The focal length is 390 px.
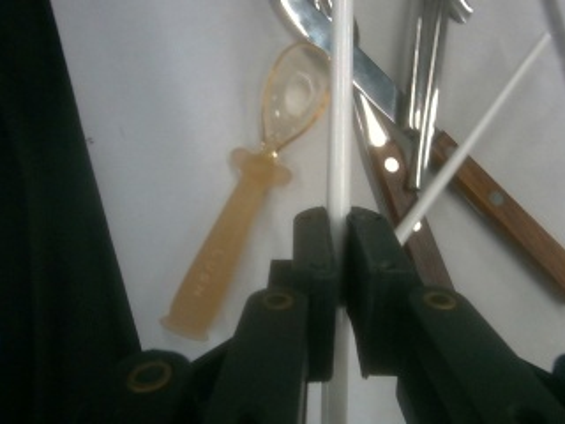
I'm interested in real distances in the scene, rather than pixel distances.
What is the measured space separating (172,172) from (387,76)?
10.4 cm

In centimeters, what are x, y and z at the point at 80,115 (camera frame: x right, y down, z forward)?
(-8.9, -4.2, 17.3)

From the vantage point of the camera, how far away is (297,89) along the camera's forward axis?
174 mm

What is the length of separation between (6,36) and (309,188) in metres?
0.203

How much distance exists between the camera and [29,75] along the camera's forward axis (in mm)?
226

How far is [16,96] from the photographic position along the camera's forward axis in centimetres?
22.4

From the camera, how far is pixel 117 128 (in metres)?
0.173

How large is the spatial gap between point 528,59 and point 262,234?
15.1 centimetres

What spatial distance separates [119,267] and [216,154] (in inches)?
2.53

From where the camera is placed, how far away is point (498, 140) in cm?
17.3

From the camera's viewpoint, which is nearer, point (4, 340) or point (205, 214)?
point (205, 214)

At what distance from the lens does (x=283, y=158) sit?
0.564 feet

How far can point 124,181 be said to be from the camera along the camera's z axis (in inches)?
6.73

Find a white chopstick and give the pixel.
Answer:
[338, 106]

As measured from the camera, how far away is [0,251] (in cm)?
20.5

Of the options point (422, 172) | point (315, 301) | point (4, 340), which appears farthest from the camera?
point (4, 340)

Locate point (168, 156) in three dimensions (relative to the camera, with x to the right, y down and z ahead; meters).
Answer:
(-0.050, -0.025, 0.172)

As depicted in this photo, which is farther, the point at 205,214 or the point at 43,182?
the point at 43,182
